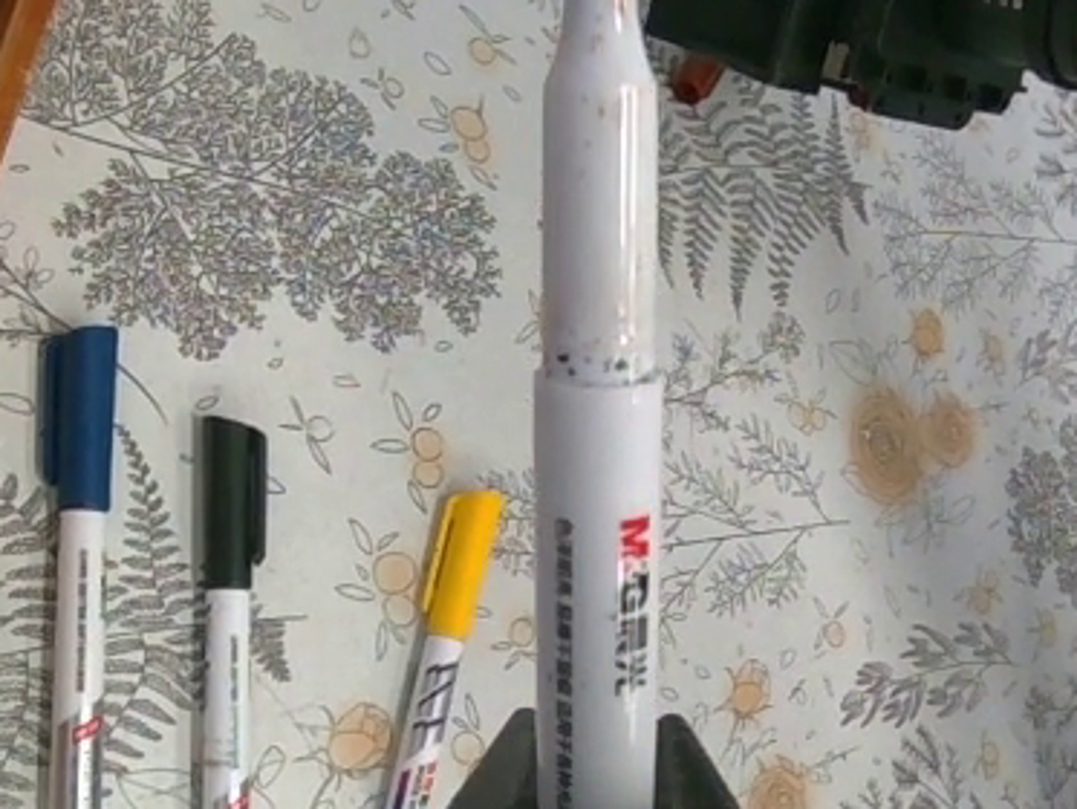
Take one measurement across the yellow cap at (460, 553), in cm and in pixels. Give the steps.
Actual size ~ 3.9 cm
Opposite edges: (441, 632), (475, 492)
Size in the image = sqrt((475 - 441)**2 + (632 - 492)**2) = 144 px
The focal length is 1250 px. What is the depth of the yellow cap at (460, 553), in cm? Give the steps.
Depth = focal length * actual size / size in the image = 1250 * 3.9 / 144 = 33.9 cm
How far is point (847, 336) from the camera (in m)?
0.453
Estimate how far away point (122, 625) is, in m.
0.280
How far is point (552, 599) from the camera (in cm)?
9.7
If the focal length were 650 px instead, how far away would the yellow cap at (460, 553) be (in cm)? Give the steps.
Depth = focal length * actual size / size in the image = 650 * 3.9 / 144 = 17.6 cm
